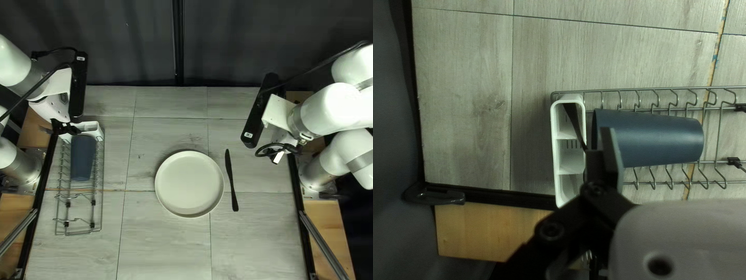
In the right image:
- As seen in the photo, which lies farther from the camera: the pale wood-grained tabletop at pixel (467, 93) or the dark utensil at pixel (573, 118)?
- the pale wood-grained tabletop
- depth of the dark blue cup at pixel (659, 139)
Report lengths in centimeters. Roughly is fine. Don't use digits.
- thirty-seven centimetres
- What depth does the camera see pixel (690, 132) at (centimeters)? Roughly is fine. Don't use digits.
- thirty-seven centimetres
